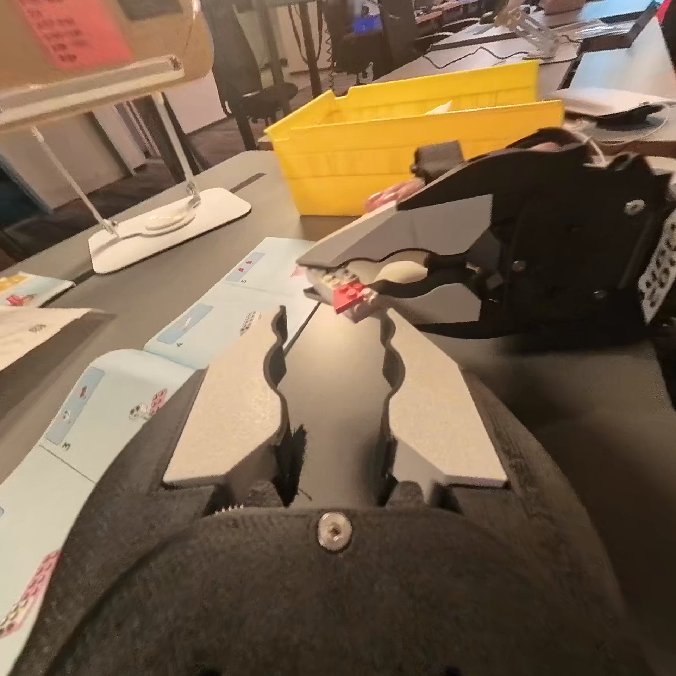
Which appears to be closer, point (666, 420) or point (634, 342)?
point (666, 420)

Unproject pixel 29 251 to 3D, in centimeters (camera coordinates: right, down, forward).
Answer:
(-246.2, -69.0, 226.3)

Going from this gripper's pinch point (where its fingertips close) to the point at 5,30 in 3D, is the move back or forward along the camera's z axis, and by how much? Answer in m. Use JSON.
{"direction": "forward", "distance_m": 0.116}

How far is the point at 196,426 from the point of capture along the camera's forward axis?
73 mm

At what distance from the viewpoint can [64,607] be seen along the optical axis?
45 mm

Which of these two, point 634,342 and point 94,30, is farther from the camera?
point 94,30

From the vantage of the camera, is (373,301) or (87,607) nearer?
(87,607)

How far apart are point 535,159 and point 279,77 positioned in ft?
10.30

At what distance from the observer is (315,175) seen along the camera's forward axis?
0.34 meters

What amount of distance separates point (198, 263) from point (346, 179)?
0.665 feet

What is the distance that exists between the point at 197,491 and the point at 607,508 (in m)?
0.18

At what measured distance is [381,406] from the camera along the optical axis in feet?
0.61

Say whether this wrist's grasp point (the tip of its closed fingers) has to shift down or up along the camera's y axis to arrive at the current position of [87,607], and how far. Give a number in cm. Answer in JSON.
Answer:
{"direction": "down", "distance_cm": 5.7}

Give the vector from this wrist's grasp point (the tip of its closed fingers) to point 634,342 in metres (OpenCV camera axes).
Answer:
(0.197, 0.018, 0.037)

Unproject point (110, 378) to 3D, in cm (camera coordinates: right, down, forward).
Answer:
(-16.5, 2.9, 20.5)

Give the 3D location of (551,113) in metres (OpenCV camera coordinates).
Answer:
(0.173, -0.182, 0.229)

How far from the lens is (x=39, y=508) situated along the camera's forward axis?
0.559 ft

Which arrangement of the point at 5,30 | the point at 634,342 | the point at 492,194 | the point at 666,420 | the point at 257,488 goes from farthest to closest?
the point at 5,30, the point at 634,342, the point at 666,420, the point at 492,194, the point at 257,488

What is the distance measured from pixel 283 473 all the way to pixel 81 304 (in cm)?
32.6

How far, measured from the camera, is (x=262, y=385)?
8.7 centimetres

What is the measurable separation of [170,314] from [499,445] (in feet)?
0.99

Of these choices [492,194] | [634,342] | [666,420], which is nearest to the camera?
[492,194]

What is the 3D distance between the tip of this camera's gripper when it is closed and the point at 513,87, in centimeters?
43.1

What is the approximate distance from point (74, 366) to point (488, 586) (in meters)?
0.33

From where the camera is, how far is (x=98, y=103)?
316 mm

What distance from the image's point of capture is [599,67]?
646mm

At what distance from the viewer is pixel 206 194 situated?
49.7cm
